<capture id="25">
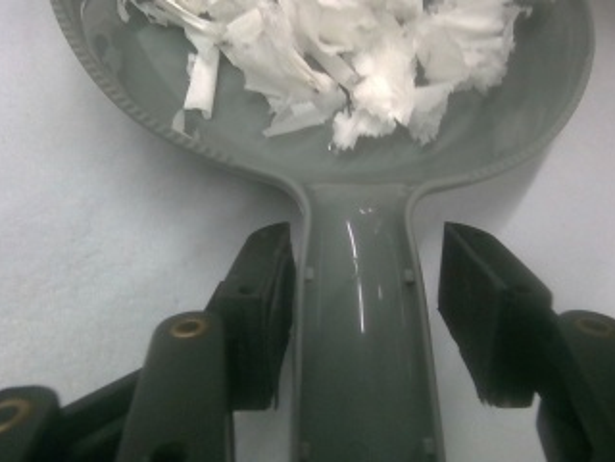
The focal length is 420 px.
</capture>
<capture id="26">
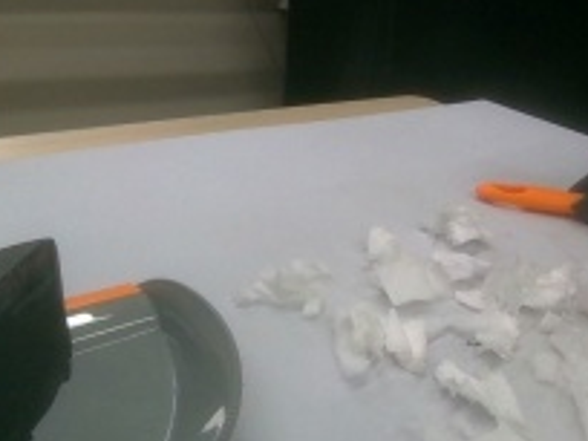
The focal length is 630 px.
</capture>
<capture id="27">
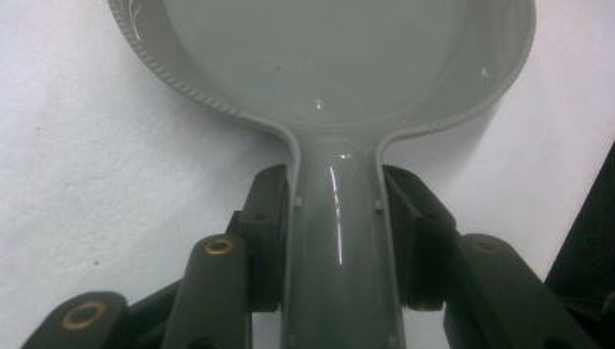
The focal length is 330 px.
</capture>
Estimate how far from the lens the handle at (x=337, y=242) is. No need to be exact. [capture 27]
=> 80 millimetres
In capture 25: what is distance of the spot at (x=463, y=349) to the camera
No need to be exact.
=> 85 millimetres
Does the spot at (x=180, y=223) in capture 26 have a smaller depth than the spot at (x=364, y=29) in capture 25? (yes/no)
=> No
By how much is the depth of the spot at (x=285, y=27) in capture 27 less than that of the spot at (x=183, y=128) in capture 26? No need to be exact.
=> 443 millimetres
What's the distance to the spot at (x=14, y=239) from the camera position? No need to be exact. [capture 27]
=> 115 millimetres
